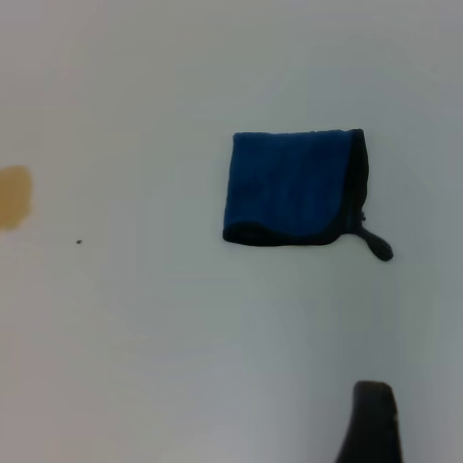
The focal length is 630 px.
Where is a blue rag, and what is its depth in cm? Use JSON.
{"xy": [297, 191], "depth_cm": 56.3}
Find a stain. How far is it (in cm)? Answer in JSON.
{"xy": [4, 188], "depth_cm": 56.3}
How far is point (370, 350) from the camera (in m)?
0.520
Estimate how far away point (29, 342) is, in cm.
51.3
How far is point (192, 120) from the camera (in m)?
0.595
